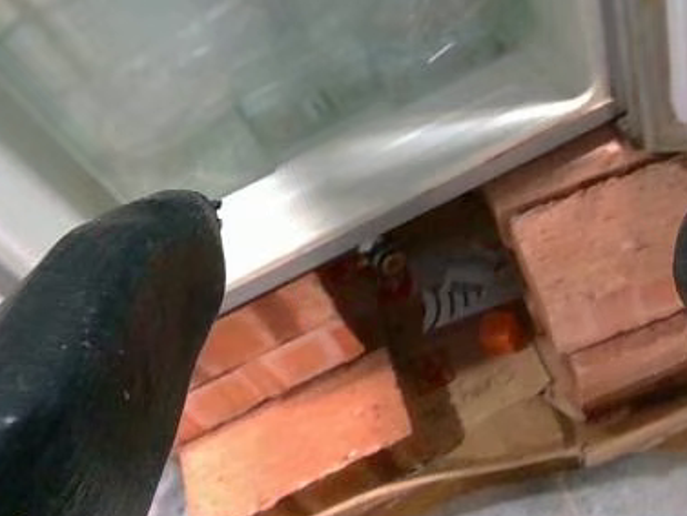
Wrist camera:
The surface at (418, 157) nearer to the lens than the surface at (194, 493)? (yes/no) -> Yes.
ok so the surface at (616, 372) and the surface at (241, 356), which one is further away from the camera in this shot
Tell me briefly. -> Farther: the surface at (241, 356)
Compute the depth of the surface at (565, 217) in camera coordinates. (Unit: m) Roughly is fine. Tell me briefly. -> About 0.54 meters from the camera.
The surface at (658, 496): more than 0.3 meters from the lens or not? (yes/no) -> Yes.
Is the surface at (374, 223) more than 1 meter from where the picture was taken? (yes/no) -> No.
